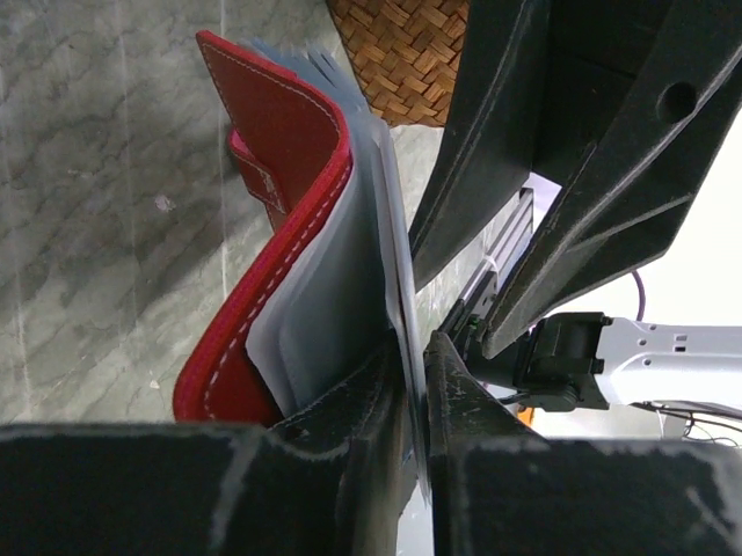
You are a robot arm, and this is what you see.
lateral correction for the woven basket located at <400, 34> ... Left.
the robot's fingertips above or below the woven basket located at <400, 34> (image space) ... Below.
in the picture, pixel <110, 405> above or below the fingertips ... Below.
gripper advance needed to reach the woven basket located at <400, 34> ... 17 centimeters.
